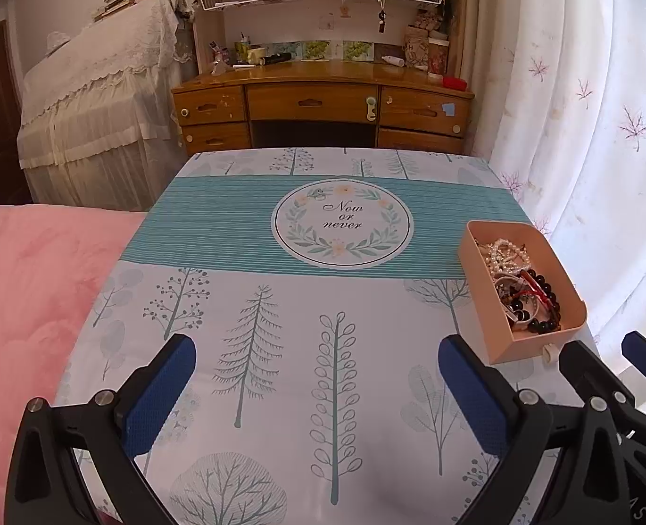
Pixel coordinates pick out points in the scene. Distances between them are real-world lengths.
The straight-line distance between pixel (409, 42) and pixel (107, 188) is 170.9 centimeters.
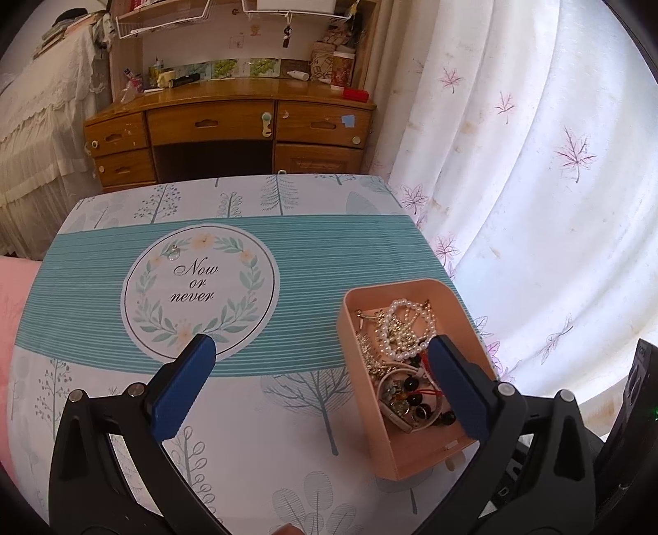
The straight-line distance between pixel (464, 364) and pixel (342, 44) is 134.6 centimeters.
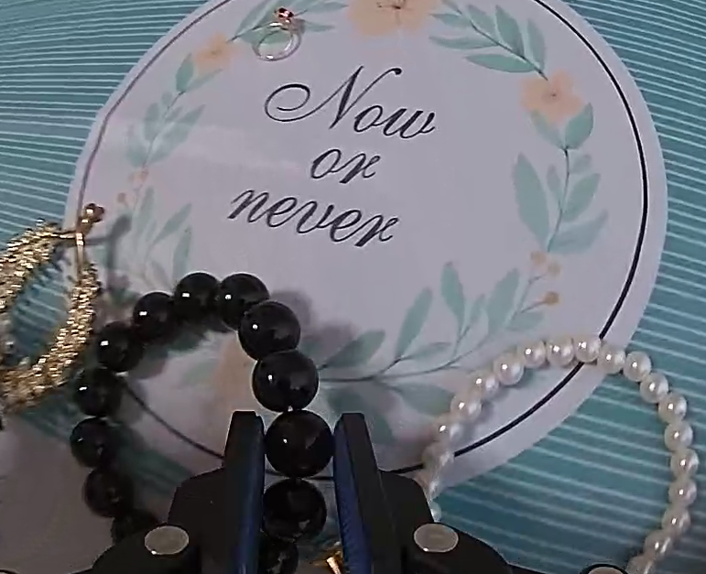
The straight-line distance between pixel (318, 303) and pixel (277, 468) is 5.2 centimeters.
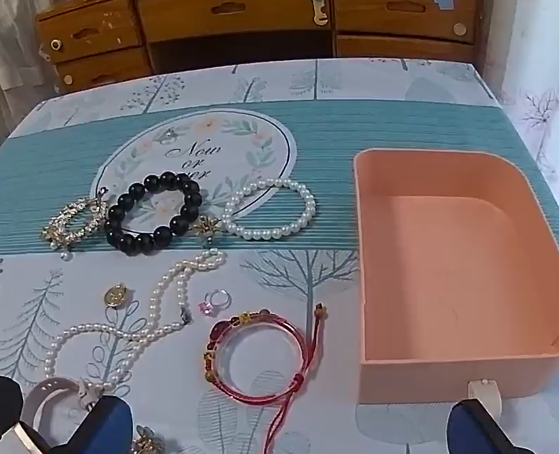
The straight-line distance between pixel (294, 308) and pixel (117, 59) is 109.7 centimeters.
